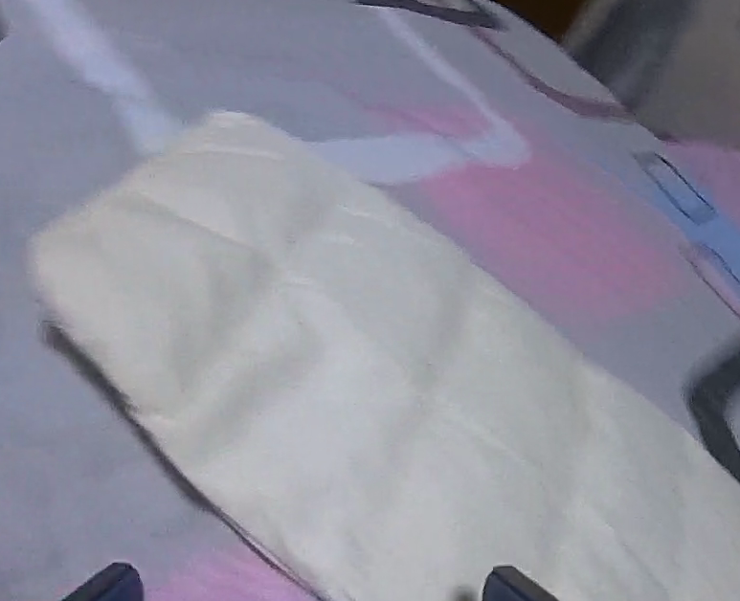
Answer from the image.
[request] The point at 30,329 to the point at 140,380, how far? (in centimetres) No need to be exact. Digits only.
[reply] 4
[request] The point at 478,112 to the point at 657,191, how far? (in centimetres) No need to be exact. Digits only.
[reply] 17
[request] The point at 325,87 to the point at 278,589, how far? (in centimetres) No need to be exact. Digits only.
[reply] 24
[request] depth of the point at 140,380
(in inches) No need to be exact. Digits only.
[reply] 7
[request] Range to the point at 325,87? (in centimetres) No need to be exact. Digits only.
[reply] 34
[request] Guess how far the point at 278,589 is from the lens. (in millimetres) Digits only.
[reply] 162
